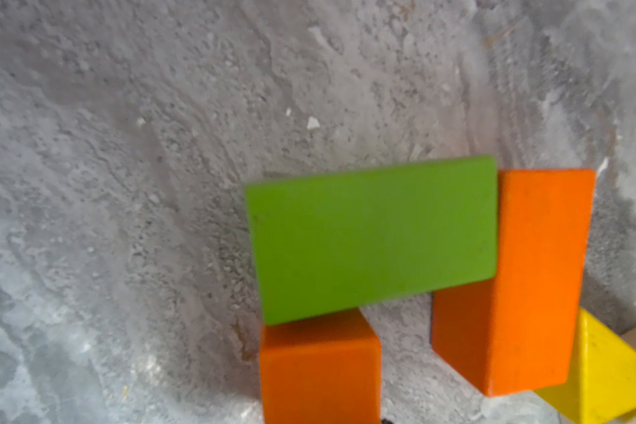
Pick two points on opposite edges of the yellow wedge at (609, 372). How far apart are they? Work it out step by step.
Real size ≈ 2.8 cm
Edges: (571, 420), (630, 347)
Apparent size = √((630 − 571)² + (420 − 347)²) = 94 px
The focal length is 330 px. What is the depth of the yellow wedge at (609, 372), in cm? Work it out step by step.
Distance from the camera = focal length × real size ÷ apparent size = 330 × 2.8 ÷ 94 = 9.8 cm
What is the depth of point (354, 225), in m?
0.074
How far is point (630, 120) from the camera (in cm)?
12.0
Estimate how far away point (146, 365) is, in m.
0.097
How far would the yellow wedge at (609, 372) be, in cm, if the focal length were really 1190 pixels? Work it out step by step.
Distance from the camera = focal length × real size ÷ apparent size = 1190 × 2.8 ÷ 94 = 35.4 cm
